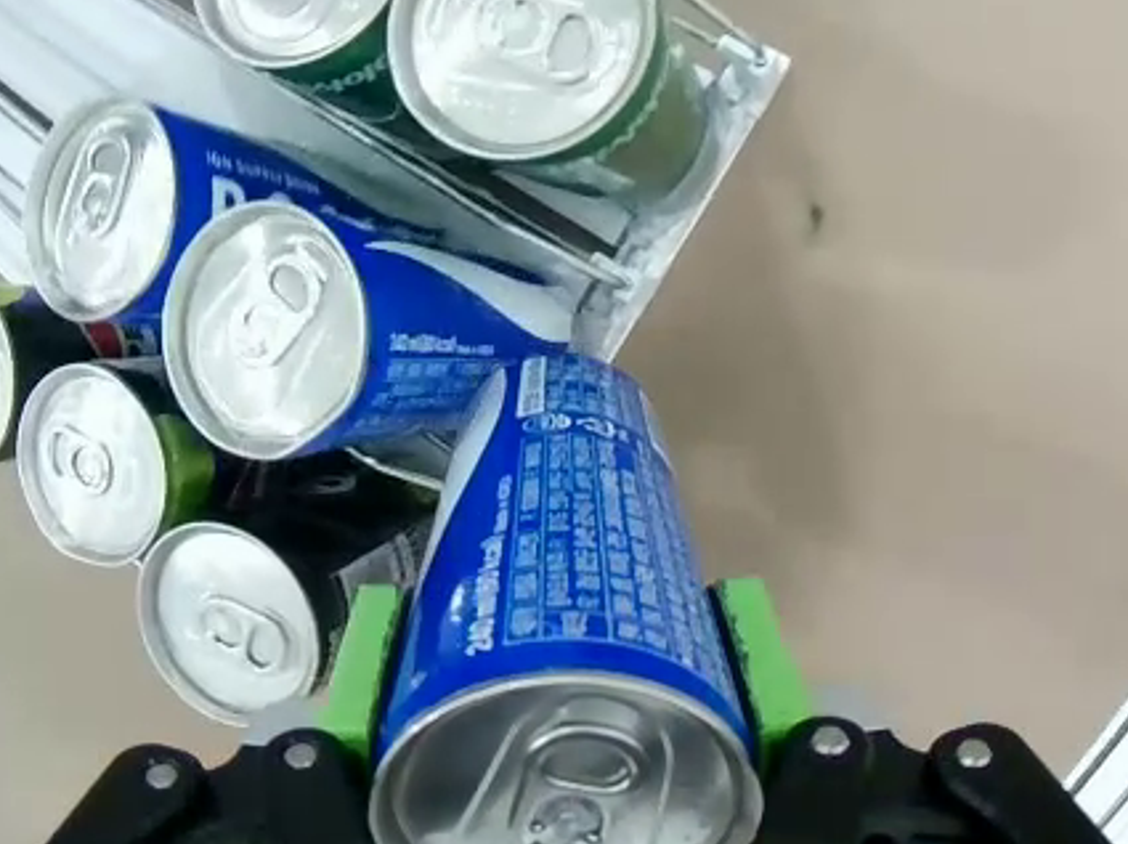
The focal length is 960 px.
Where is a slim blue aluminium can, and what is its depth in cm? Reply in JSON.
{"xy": [566, 776], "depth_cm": 10.7}
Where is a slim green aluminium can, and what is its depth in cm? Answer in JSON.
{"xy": [537, 59], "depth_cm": 17.3}
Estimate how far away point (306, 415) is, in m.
0.18
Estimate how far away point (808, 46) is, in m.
0.30
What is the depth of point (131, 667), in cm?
37.1
